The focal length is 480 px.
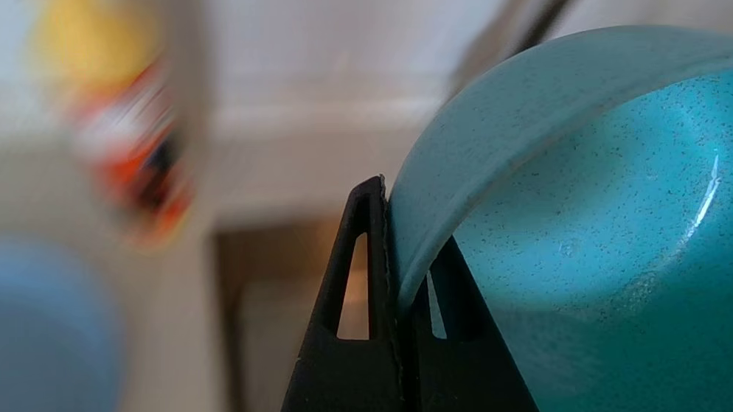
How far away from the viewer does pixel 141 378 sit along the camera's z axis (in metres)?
0.348

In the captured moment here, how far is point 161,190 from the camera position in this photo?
1.177ft

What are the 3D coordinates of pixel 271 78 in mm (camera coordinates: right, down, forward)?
(-93, -123, 463)

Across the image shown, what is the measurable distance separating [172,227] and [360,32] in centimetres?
24.3

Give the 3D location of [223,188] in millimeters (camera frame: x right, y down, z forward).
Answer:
(-133, -16, 439)

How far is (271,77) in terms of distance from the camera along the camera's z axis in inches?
18.21

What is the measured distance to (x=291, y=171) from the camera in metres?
0.461

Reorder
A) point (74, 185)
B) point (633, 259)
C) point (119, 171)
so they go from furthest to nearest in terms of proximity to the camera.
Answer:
point (74, 185) → point (119, 171) → point (633, 259)

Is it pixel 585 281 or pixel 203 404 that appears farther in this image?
pixel 203 404

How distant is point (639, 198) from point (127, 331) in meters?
0.355

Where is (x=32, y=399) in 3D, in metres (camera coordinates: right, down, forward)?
(-0.238, 0.138, 0.322)

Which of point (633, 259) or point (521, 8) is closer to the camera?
point (633, 259)

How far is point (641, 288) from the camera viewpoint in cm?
18.2

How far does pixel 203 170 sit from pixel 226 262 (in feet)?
0.307

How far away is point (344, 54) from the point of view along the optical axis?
0.460m

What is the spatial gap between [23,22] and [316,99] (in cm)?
25.8

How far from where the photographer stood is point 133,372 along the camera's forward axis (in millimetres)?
349

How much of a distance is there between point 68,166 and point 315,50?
0.249 meters

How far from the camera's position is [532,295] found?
0.185 m

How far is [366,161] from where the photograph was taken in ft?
1.580

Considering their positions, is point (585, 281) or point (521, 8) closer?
point (585, 281)

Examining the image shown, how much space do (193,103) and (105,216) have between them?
136mm

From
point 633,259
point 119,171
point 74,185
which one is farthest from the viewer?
point 74,185
